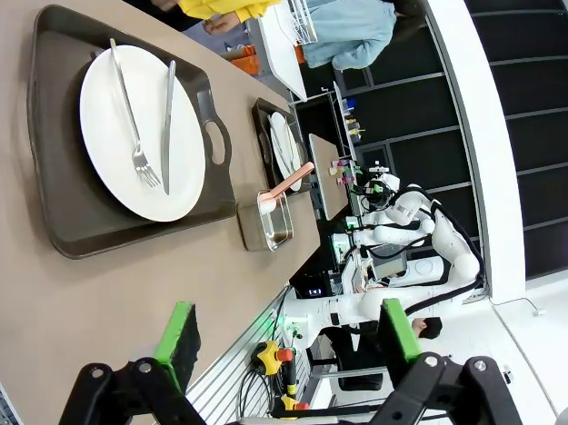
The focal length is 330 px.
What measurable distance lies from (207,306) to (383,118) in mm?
4844

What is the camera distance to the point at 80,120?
1.057ft

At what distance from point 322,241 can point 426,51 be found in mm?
3950

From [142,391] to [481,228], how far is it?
5201 mm

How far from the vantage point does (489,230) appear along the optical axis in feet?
13.59

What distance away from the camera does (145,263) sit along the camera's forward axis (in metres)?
0.39

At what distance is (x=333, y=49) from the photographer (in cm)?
194.5

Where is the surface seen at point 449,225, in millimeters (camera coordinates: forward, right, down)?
(1143, 624, 48)

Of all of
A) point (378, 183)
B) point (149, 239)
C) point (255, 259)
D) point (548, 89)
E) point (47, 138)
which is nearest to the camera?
point (47, 138)

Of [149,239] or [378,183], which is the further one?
[378,183]

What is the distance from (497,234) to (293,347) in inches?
169.05

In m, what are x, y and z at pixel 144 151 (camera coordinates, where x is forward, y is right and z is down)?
(0.414, -0.187, -0.083)

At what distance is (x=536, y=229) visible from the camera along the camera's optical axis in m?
3.99

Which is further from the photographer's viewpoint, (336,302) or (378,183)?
(378,183)

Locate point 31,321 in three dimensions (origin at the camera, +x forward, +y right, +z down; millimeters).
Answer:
(224, -227, 97)

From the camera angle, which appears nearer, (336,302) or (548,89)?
(336,302)

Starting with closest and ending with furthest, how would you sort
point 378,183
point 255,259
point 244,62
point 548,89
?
1. point 255,259
2. point 378,183
3. point 244,62
4. point 548,89

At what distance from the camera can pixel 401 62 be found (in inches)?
177.19

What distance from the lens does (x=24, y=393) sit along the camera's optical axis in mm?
191

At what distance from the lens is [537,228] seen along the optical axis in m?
3.98

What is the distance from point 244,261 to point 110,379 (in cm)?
56.7

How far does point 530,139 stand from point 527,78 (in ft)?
3.03

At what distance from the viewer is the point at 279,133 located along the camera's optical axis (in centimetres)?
100.8
